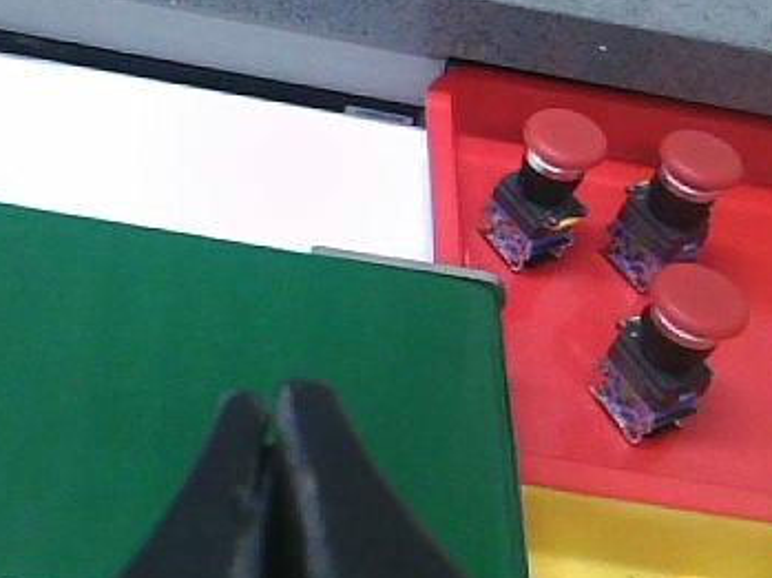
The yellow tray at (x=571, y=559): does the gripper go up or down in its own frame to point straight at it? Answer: Down.
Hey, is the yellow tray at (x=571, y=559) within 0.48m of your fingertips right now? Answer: Yes.
